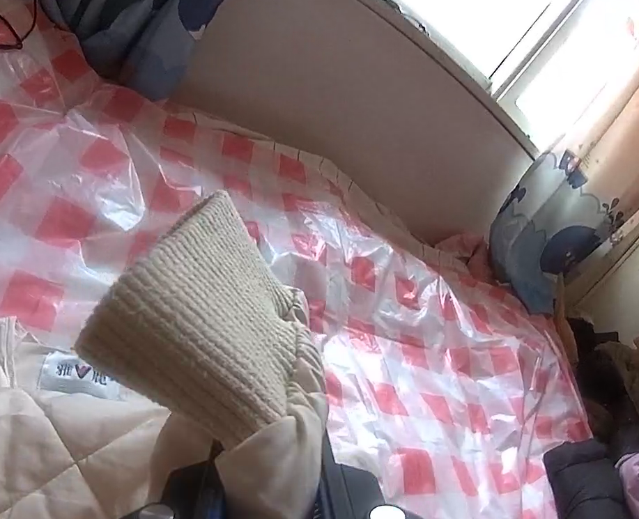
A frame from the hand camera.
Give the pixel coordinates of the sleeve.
(264, 450)
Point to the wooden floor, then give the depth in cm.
No wooden floor in this image
